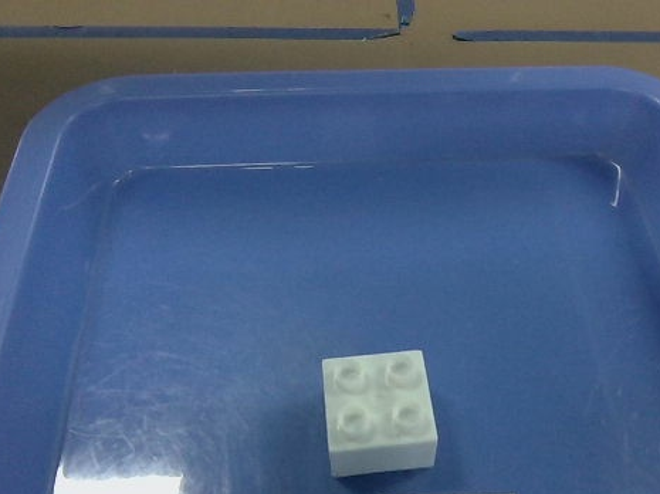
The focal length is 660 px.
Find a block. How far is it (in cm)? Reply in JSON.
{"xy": [382, 429], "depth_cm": 19.1}
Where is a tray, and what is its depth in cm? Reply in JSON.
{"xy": [545, 227], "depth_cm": 26.7}
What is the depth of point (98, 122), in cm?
25.9
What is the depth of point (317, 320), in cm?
23.7
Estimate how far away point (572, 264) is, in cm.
25.7
